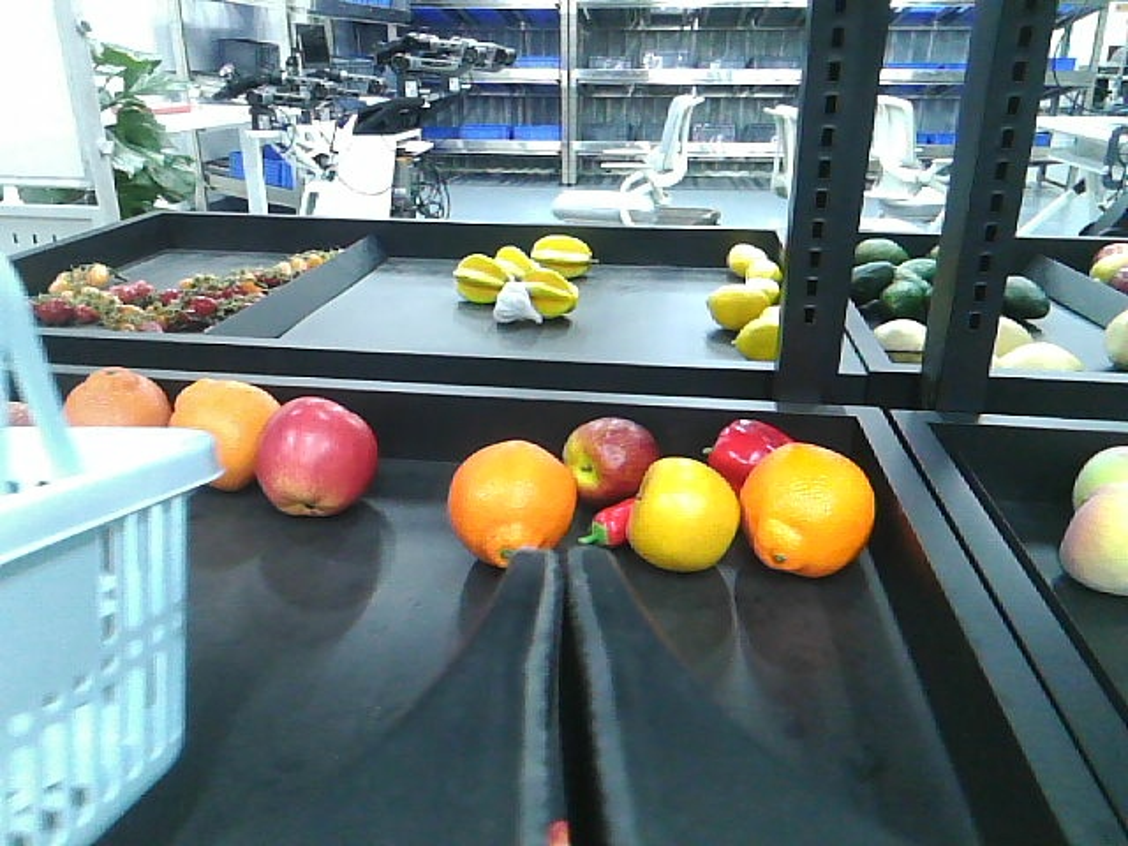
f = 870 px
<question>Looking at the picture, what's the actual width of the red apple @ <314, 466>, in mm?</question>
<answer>90 mm.</answer>
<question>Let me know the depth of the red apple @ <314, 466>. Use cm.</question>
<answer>66.9 cm.</answer>
